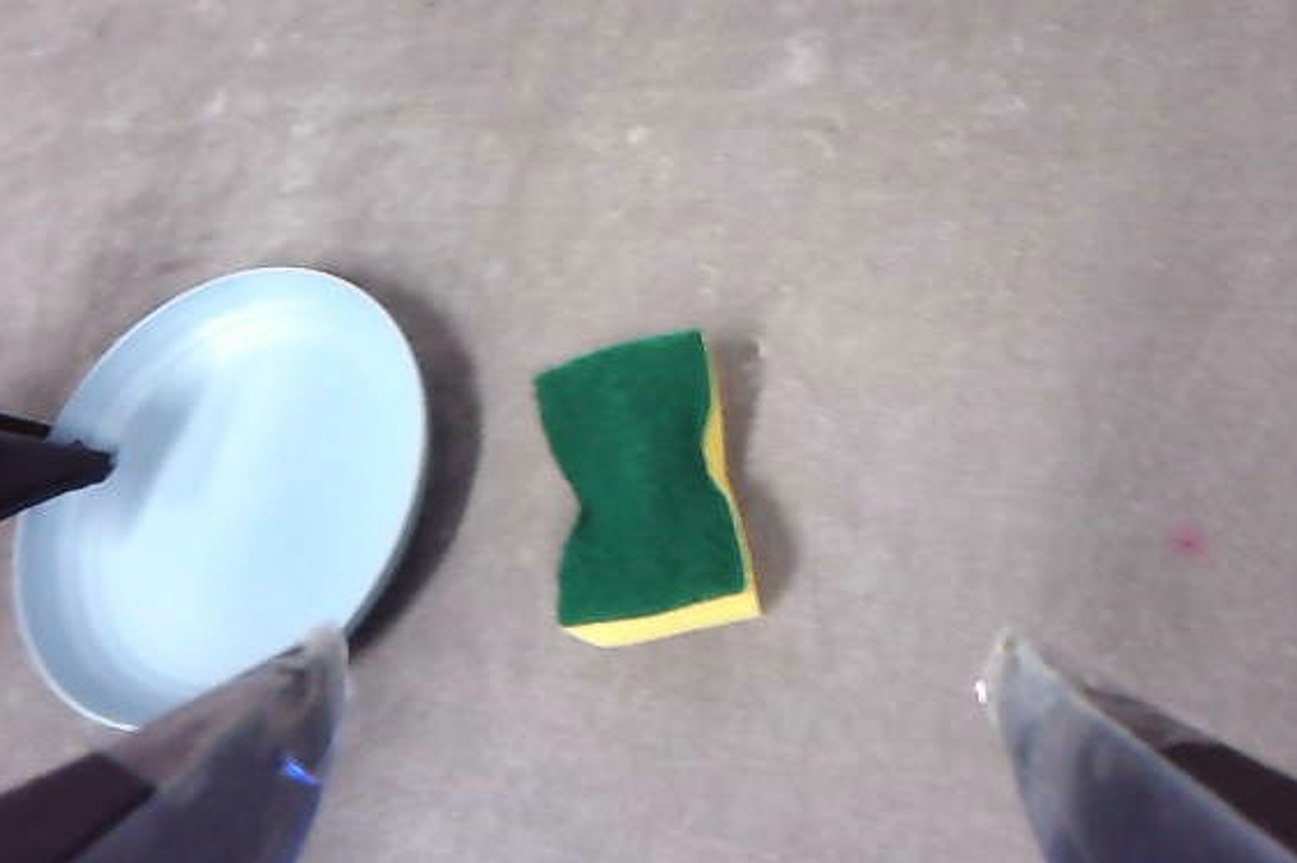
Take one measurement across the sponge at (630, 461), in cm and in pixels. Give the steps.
Actual span ≈ 10.3 cm
Edges: (609, 350), (664, 635)
Span in pixels = √((664 - 609)² + (635 - 350)²) = 290 px
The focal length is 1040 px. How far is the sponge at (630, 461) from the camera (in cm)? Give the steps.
Depth = focal length × actual span / span in pixels = 1040 × 10.3 / 290 = 36.9 cm
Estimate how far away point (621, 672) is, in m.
0.367
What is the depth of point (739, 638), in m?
0.357
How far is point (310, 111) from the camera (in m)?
0.529
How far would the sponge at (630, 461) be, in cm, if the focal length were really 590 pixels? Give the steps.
Depth = focal length × actual span / span in pixels = 590 × 10.3 / 290 = 21.0 cm
